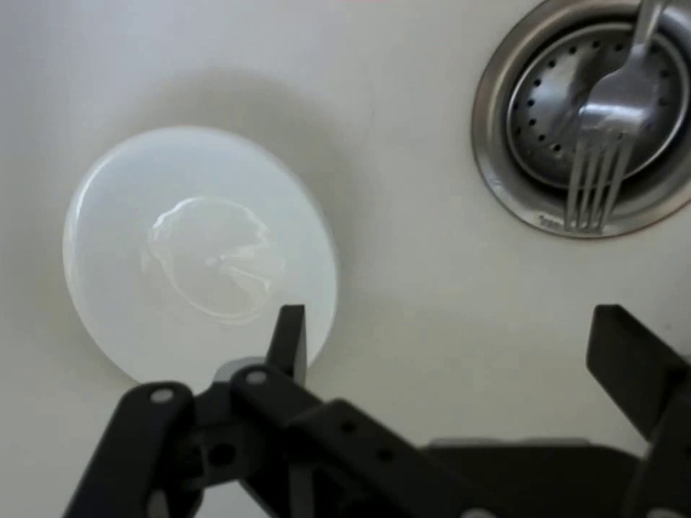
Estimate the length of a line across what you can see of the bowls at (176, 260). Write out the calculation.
Real size ≈ 14.2 cm
Edge pixels: (68, 289), (325, 222)
Size in pixels = √((325 − 68)² + (289 − 222)²) = 266 px
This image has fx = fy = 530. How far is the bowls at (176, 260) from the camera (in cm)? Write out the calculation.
Distance = focal length × real size / size in pixels = 530 × 14.2 / 266 = 28.3 cm
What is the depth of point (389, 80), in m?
0.251
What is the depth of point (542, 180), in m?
0.261
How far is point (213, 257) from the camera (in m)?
0.285
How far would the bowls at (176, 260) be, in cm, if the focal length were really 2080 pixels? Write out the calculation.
Distance = focal length × real size / size in pixels = 2080 × 14.2 / 266 = 111.0 cm
